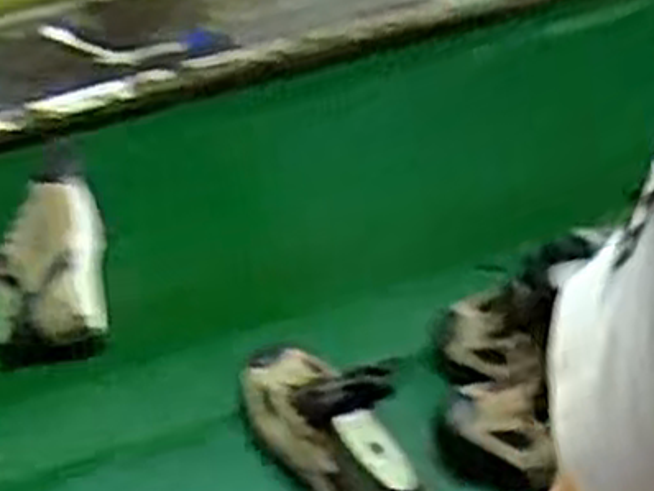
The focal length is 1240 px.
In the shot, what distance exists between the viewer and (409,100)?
5.332ft

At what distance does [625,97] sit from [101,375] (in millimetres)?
838

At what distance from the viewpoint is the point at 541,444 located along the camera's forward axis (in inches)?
44.15

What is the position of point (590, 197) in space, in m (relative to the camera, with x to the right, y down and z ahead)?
(0.349, -0.061, 1.698)

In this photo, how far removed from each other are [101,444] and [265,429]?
161 millimetres

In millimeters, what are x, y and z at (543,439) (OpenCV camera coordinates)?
(193, 174, 1121)

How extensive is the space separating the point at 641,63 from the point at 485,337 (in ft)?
2.243

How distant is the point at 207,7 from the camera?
5.429ft

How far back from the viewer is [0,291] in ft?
4.083

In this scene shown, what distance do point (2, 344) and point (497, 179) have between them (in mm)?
722

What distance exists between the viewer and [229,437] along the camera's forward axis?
1154 millimetres

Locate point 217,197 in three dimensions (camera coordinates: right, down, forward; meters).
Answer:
(-0.136, -0.058, 1.547)

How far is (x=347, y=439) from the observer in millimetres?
1037

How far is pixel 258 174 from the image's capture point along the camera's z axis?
5.159ft

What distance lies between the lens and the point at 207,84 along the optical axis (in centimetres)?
153.7

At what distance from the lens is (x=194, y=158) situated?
60.34 inches

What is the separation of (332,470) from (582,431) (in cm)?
68.7

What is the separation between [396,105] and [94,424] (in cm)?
63.7
